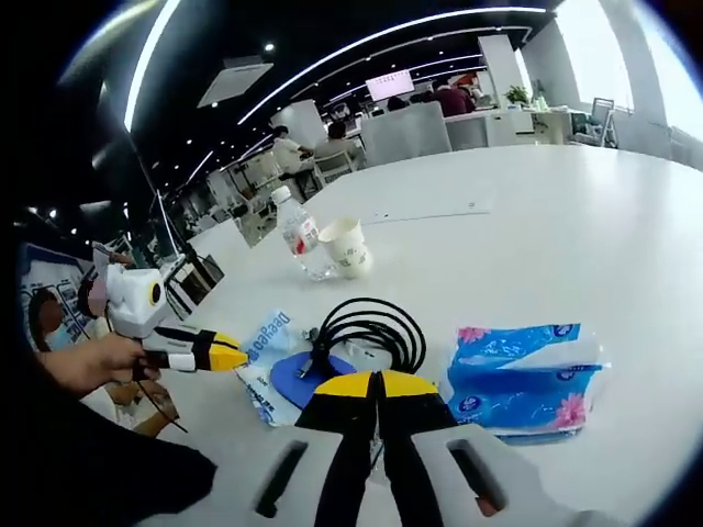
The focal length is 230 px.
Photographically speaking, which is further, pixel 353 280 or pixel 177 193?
pixel 177 193

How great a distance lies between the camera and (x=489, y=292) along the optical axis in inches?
10.60

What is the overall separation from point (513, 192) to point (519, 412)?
0.479 metres

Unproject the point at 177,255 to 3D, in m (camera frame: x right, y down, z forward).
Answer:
(-0.675, -0.041, 0.602)

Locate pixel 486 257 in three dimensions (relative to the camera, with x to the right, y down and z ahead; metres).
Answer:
(0.175, -0.014, 0.321)

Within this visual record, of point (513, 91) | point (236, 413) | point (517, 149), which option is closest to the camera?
point (236, 413)

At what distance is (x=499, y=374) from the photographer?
0.486 ft

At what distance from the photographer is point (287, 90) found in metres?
3.905

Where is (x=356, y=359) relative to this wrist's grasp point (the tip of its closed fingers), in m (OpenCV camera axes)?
(-0.027, 0.052, 0.126)

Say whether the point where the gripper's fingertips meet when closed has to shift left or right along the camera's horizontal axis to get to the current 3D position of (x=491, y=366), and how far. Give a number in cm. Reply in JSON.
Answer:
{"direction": "right", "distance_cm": 8.5}

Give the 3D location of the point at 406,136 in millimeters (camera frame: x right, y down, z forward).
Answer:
(193, -688, 1076)

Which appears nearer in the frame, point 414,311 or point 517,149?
point 414,311

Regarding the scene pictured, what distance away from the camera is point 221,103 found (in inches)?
116.12

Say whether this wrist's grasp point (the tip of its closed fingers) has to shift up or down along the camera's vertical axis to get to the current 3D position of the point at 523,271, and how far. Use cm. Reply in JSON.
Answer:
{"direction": "up", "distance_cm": 4.9}

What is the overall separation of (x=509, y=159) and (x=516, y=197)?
13.48 inches

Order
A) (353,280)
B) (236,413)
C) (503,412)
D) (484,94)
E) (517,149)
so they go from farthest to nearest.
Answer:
(484,94) → (517,149) → (353,280) → (236,413) → (503,412)

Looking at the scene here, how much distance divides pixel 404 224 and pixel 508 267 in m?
0.252

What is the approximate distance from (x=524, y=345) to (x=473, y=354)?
55 mm

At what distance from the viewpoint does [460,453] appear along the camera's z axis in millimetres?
49

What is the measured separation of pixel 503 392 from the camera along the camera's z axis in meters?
0.146

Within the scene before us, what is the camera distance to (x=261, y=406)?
0.201m

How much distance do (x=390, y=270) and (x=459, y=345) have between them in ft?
0.665

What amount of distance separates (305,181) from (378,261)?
11.798 feet

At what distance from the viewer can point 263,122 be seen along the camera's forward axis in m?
4.518

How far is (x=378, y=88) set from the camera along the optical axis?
2.537 m

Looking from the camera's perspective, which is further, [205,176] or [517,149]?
[205,176]

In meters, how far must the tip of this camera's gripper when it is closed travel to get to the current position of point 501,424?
0.120
